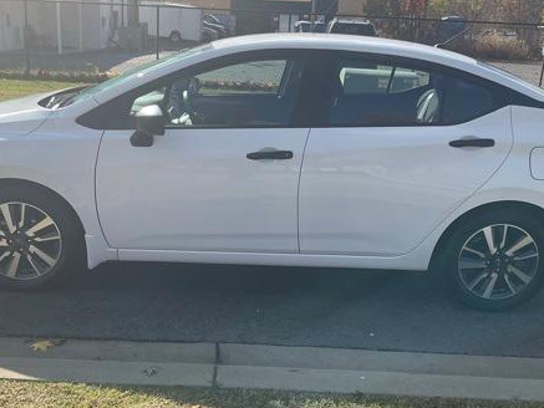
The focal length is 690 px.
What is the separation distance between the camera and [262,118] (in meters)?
4.35

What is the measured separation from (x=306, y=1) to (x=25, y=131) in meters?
57.0

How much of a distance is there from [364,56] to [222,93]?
1.01 meters

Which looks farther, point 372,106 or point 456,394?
point 372,106

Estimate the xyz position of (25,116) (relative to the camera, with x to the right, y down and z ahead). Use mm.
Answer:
(-1569, -558, 4418)

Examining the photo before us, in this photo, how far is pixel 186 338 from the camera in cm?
406

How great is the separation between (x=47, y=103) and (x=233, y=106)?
129cm

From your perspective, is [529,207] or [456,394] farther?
[529,207]

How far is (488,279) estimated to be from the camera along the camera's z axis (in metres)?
4.56

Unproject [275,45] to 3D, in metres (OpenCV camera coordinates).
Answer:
(0.02, -1.01, 4.45)

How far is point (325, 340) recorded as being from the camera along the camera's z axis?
411 cm

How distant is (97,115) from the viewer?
14.2 ft

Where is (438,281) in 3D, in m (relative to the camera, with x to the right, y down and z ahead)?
(1.24, 0.58, 5.15)

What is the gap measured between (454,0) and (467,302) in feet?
130

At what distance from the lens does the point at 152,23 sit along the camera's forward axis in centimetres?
4559

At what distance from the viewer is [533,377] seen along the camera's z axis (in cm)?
375

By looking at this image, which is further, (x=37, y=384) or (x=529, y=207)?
(x=529, y=207)

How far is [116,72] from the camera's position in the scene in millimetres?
19666

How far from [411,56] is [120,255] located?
226cm

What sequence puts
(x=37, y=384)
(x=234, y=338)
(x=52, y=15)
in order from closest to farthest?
(x=37, y=384) → (x=234, y=338) → (x=52, y=15)

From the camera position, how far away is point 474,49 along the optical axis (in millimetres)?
31791

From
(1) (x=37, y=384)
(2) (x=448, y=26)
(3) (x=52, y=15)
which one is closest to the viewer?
(1) (x=37, y=384)

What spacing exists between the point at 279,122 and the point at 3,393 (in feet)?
7.25
